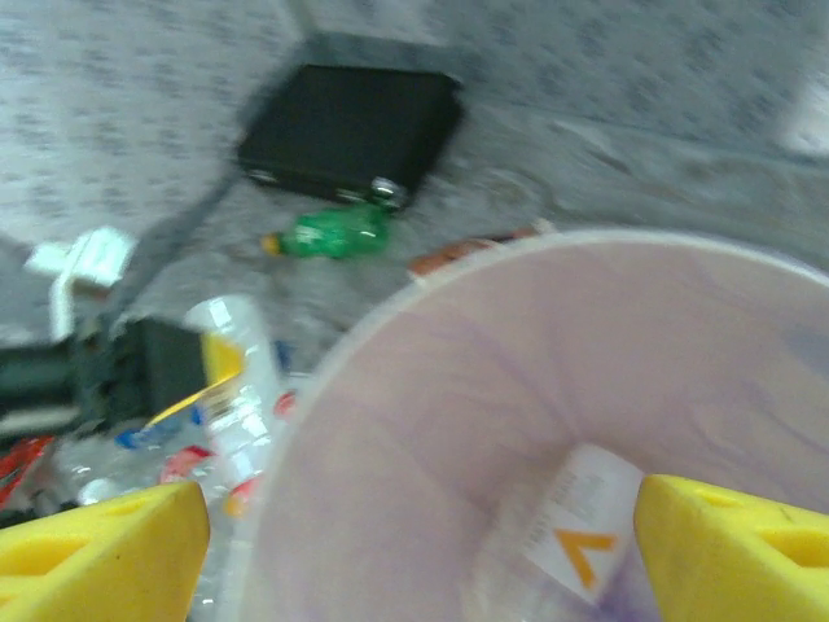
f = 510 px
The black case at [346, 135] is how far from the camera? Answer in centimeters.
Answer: around 67.1 cm
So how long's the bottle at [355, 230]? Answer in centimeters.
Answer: around 16.5 cm
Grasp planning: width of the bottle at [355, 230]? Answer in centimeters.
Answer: around 5.6 cm
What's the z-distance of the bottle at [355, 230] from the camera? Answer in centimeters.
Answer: around 61.4 cm
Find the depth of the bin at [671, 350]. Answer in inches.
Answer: around 9.9 in
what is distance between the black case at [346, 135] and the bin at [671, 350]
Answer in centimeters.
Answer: around 53.8 cm
